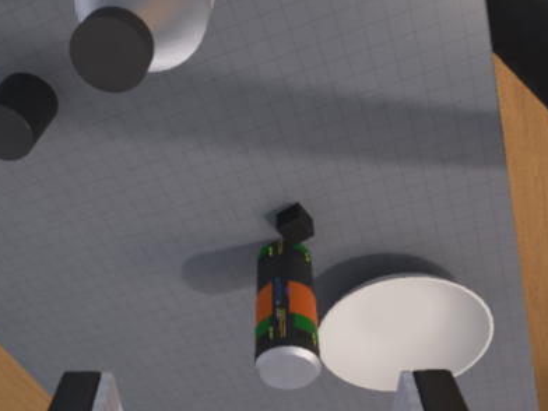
Tell me if the block seen at (295, 224) is farther away than the cylinder seen at (13, 116). (yes/no)

Yes

Distance from camera: which is greater, the bowl seen at (403, 329) or the bottle seen at (141, 4)?

bowl

How much distance separates the camera from the surface at (70, 148) (cm)? Number only.

45.1

Which object, the can seen at (285, 318) or the surface at (527, 309), has more distance to the camera?

surface at (527, 309)

Of the surface at (17, 269) and the surface at (69, 115), which sits deeper in the scene?

surface at (17, 269)

Tell me if the surface at (443, 325) is farther away than the surface at (480, 11). (yes/no)

Yes

Give the depth of the surface at (351, 186) relative to the camera. I need it in cm. Number only.

47.8

